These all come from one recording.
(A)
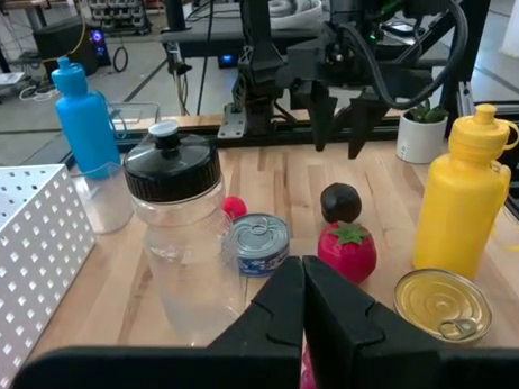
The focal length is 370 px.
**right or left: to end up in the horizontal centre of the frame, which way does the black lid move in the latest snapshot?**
right

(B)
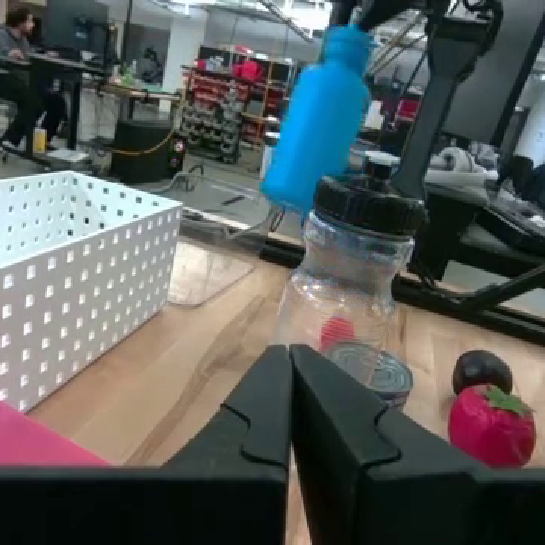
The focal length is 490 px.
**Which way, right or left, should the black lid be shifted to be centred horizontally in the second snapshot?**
left

